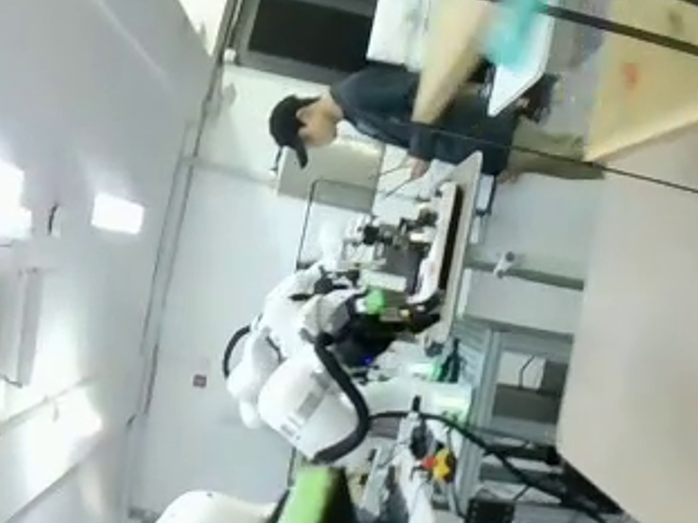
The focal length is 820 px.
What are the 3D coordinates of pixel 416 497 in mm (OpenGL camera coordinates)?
(223, -832, -2800)

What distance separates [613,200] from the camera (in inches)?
45.09

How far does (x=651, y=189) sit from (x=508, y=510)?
1.752 m

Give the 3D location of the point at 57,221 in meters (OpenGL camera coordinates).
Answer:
(-1.463, 0.192, -3.918)

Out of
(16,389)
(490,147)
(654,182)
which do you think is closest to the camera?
(654,182)

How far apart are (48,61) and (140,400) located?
9.710ft

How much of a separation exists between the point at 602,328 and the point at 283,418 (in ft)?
1.559

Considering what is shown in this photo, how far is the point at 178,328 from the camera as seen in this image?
226.40 inches

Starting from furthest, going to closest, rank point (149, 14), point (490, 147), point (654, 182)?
point (149, 14), point (490, 147), point (654, 182)

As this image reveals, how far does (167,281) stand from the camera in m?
5.766

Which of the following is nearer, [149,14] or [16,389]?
[16,389]

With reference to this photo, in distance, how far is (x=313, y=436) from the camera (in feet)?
3.827

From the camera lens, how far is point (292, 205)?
18.956 feet

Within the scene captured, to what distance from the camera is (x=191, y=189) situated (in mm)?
5795

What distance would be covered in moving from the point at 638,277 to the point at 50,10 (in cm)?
307.7

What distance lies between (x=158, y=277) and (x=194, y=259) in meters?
0.296

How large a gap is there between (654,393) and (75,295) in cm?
398.9

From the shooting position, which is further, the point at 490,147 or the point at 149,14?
the point at 149,14

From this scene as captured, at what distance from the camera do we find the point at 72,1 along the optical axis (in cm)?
352.3

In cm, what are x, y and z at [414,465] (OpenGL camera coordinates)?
(23.1, -76.5, -299.0)

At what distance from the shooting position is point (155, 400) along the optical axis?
18.835 feet

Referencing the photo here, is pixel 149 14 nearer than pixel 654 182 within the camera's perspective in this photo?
No

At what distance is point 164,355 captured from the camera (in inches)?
226.30
